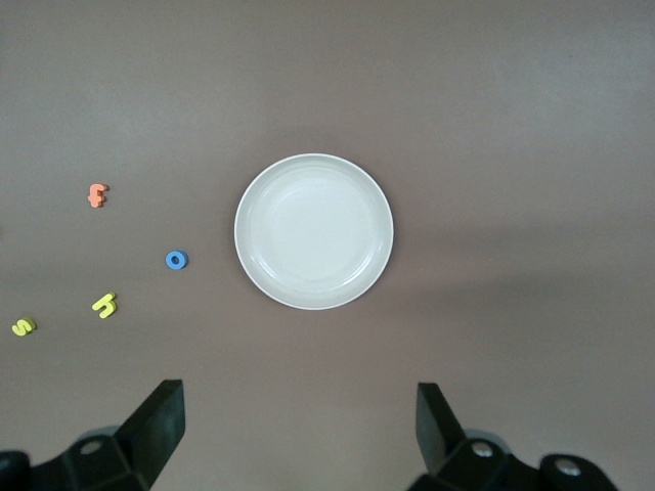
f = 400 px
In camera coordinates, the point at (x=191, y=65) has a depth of 474 mm.
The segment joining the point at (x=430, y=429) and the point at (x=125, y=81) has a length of 519 mm.
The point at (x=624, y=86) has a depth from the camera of 482 mm.
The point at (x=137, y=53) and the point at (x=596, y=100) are 563 mm apart.
